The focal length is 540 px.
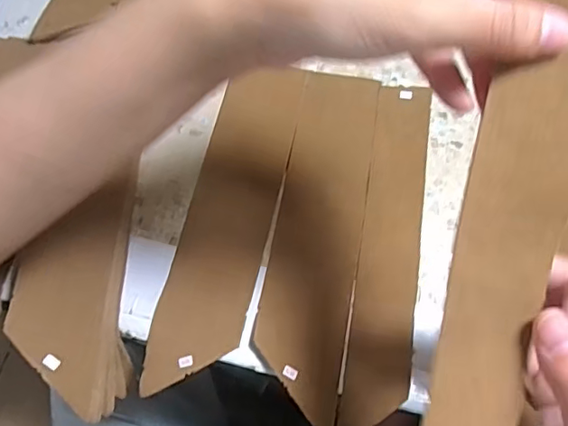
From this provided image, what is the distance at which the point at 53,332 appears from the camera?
0.319 meters

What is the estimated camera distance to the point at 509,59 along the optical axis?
0.176m

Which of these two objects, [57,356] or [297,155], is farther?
[297,155]

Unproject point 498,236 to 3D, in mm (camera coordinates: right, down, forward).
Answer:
(77, 8, 195)

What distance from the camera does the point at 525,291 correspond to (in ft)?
0.658

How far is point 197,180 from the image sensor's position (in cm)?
36.6

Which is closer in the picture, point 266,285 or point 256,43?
point 256,43

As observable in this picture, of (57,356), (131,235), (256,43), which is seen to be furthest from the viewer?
(131,235)

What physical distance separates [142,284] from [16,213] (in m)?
0.120

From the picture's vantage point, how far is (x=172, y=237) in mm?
354

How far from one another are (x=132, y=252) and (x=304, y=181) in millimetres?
121

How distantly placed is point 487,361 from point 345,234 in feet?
0.520

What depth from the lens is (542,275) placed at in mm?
200

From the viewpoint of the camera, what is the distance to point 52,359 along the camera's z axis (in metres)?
0.319

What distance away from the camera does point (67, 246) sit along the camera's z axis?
0.328m

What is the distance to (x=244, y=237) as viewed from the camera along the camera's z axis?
0.350m

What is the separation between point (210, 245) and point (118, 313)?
0.068 m

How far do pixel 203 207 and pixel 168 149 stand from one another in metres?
0.049

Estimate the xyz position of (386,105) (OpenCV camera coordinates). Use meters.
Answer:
(0.073, -0.077, 0.381)

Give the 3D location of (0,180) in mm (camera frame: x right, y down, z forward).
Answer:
(-111, -13, 216)

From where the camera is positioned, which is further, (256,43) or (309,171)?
(309,171)

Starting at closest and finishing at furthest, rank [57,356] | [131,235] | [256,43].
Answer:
[256,43] → [57,356] → [131,235]

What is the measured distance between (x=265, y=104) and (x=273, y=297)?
13.8 centimetres
